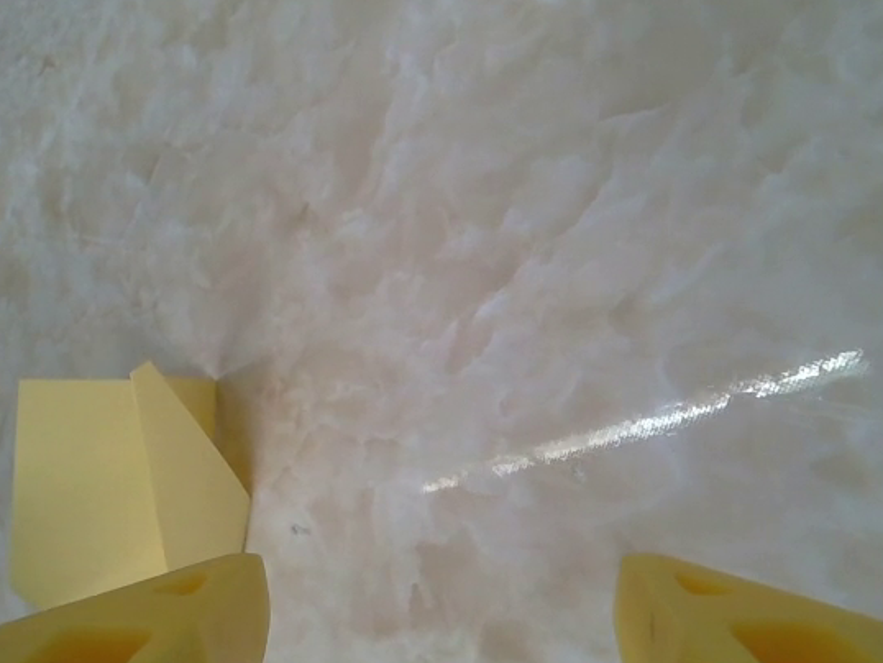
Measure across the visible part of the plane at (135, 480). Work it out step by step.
Real span ≈ 10.7 cm
Edge pixels: (14, 497), (230, 467)
Span in pixels = √((230 - 14)² + (497 - 467)²) = 218 px
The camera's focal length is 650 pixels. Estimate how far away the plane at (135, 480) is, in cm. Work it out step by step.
Distance from the camera = focal length · real span / span in pixels = 650 · 10.7 / 218 = 31.9 cm
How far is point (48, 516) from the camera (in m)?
0.304
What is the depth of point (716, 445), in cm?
20.1
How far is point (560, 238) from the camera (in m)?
0.232
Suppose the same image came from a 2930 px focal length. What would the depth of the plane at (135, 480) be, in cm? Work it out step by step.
Distance from the camera = focal length · real span / span in pixels = 2930 · 10.7 / 218 = 143.8 cm
